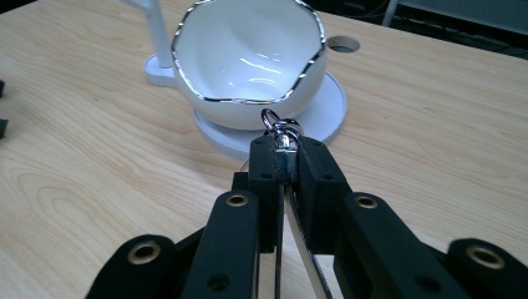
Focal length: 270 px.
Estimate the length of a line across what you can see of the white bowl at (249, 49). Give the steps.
Real size ≈ 12.2 cm
Opposite edges: (174, 65), (325, 65)
Size in pixels = 325 - 174 = 151 px
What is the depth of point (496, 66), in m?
0.359
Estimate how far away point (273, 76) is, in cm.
28.0
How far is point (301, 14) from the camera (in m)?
0.241
